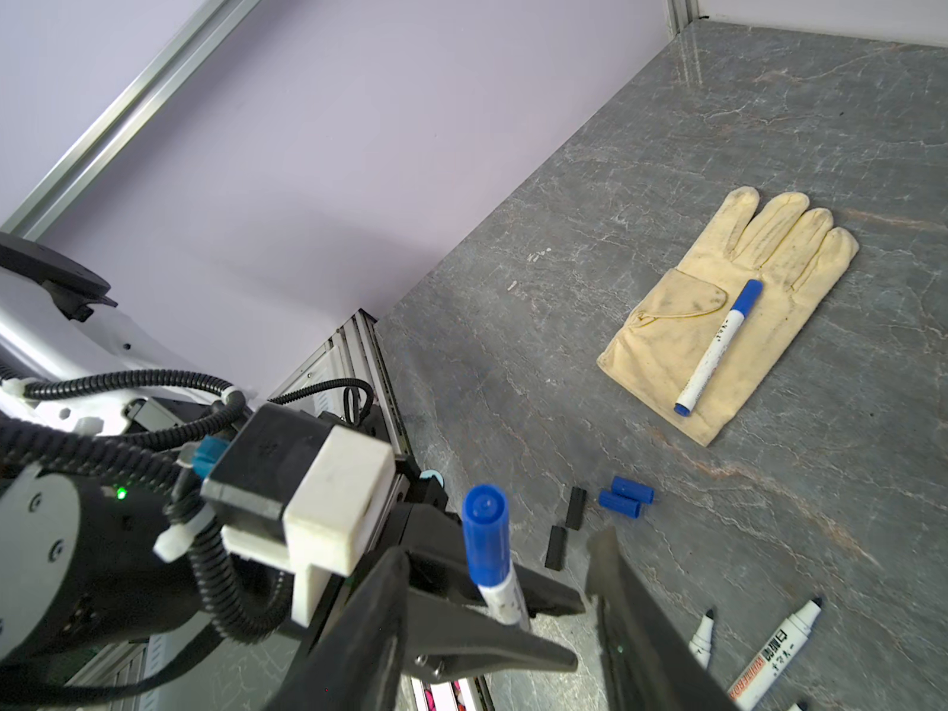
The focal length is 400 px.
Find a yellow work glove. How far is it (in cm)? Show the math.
Position in the image: (784, 247)
Edges: (649, 406), (808, 204)
Span in the image = sqrt((808 - 649)**2 + (406 - 204)**2) = 257 px
True span ~ 23.9 cm
Depth = focal length * true span / span in the image = 400 * 23.9 / 257 = 37.2 cm
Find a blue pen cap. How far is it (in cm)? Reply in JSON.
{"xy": [752, 287], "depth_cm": 36.8}
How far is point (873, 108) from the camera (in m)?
0.41
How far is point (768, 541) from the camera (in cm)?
29.4
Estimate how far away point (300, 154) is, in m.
0.56
